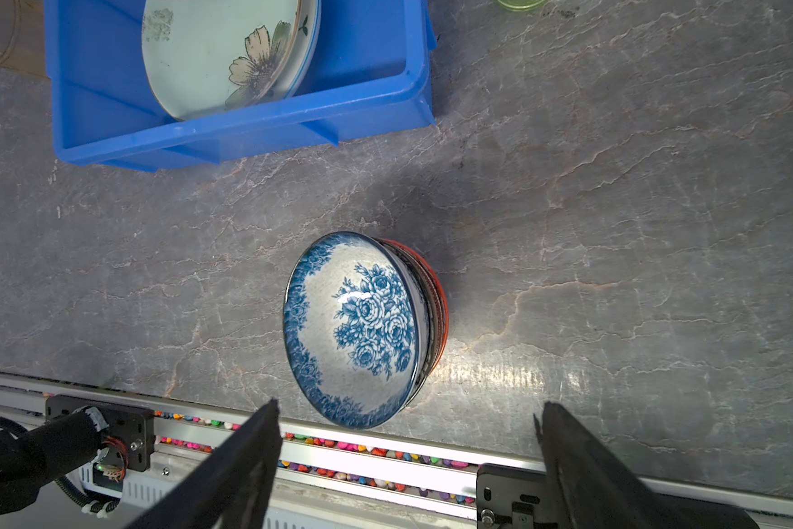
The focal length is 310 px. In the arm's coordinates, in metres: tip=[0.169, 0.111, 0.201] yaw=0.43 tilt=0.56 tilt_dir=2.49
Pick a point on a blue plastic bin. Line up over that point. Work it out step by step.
Blue plastic bin: pixel (364, 91)
Going straight down, the gripper lands at: (467, 310)
Offset right in the image ~ -0.056 m
Offset up in the image ~ 0.148 m
Image right, in the arm's axes = (cos(yaw), sin(yaw)) = (cos(0.43), sin(0.43)) = (0.909, 0.417)
Image up, in the arm's axes = (-sin(yaw), cos(yaw)) = (-0.417, 0.909)
Move = offset right * image right + offset up * image up = -0.056 * (0.909, 0.417) + 0.148 * (-0.417, 0.909) = (-0.113, 0.111) m
Goal = tip + move = (0.169, 0.111) + (-0.113, 0.111) = (0.056, 0.222) m
Distance to move = sqrt((-0.113)**2 + 0.111**2) = 0.158 m
Lined up already (within 0.02 m)? 0.158 >= 0.02, so no
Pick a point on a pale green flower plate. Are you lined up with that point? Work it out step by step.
Pale green flower plate: pixel (228, 42)
Going straight down, the gripper lands at: (467, 310)
Offset right in the image ~ -0.230 m
Offset up in the image ~ 0.249 m
Image right, in the arm's axes = (cos(yaw), sin(yaw)) = (cos(0.43), sin(0.43)) = (0.909, 0.417)
Image up, in the arm's axes = (-sin(yaw), cos(yaw)) = (-0.417, 0.909)
Move = offset right * image right + offset up * image up = -0.230 * (0.909, 0.417) + 0.249 * (-0.417, 0.909) = (-0.313, 0.130) m
Goal = tip + move = (0.169, 0.111) + (-0.313, 0.130) = (-0.144, 0.241) m
Distance to move = sqrt((-0.313)**2 + 0.130**2) = 0.339 m
Lined up (within 0.02 m)? 0.339 >= 0.02, so no
